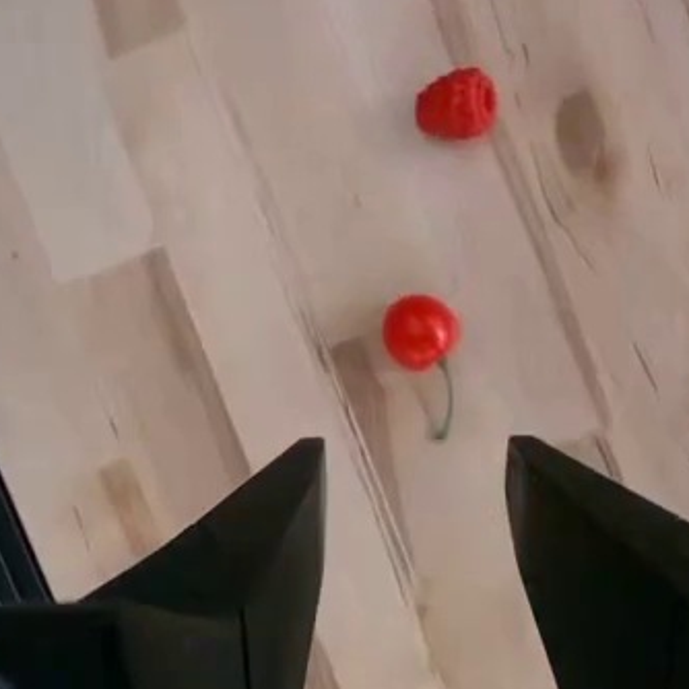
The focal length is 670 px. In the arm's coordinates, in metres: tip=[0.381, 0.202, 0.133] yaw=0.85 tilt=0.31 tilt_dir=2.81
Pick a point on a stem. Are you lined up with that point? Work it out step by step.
Stem: at (446, 401)
Where the gripper would land: (437, 375)
Error right in the picture: about 0.004 m
Error up in the picture: about -0.009 m
Picture right, in the arm's axes = (cos(yaw), sin(yaw)) = (cos(0.85), sin(0.85)) = (0.660, 0.751)
Picture up, in the arm's axes = (-sin(yaw), cos(yaw)) = (-0.751, 0.660)
Move = error right * picture right + error up * picture up = 0.004 * (0.660, 0.751) + (-0.009) * (-0.751, 0.660) = (0.009, -0.003) m
New position = tip + move = (0.381, 0.202) + (0.009, -0.003) = (0.390, 0.199) m
Length of the move = sqrt(0.009^2 + (-0.003)^2) = 0.009 m
Lined up (within 0.02 m)? 0.009 < 0.02, so yes
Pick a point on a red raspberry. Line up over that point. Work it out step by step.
Red raspberry: at (456, 102)
Where the gripper would land: (437, 375)
Error right in the picture: about 0.006 m
Error up in the picture: about 0.092 m
Picture right, in the arm's axes = (cos(yaw), sin(yaw)) = (cos(0.85), sin(0.85)) = (0.660, 0.751)
Picture up, in the arm's axes = (-sin(yaw), cos(yaw)) = (-0.751, 0.660)
Move = error right * picture right + error up * picture up = 0.006 * (0.660, 0.751) + 0.092 * (-0.751, 0.660) = (-0.065, 0.065) m
New position = tip + move = (0.381, 0.202) + (-0.065, 0.065) = (0.316, 0.267) m
Length of the move = sqrt((-0.065)^2 + 0.065^2) = 0.092 m
Lined up already (within 0.02 m)? 0.092 >= 0.02, so no
